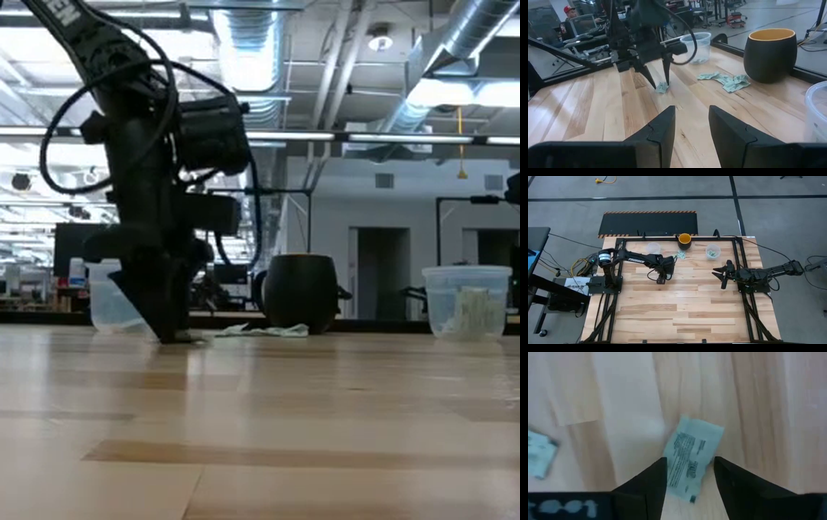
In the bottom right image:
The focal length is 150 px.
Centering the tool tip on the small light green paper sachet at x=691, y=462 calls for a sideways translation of 1 millimeter left.
